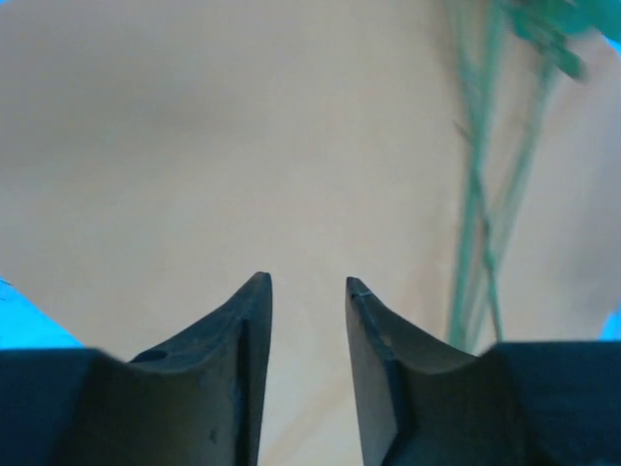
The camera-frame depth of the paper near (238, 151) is 230 mm.
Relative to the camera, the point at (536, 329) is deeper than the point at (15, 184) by 235 mm.
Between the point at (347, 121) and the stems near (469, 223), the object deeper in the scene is the stems near (469, 223).
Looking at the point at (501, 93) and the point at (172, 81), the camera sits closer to the point at (172, 81).
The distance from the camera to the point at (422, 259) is 316 mm.
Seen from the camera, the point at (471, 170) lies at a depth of 337 mm.
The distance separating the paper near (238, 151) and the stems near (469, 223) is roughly 216 mm.
